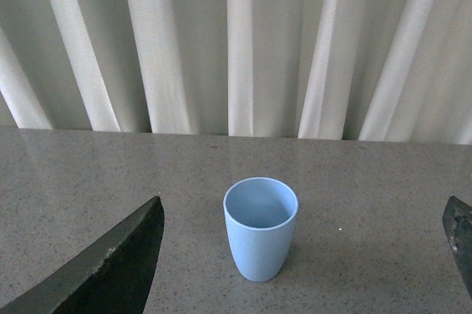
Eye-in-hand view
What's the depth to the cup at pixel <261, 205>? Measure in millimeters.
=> 404 mm
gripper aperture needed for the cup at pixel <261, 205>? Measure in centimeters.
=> 6.8 cm
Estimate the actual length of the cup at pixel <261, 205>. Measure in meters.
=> 0.117 m
